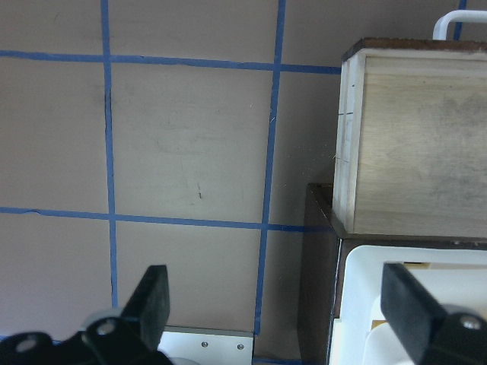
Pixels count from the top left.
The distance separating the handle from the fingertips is 33 cm.
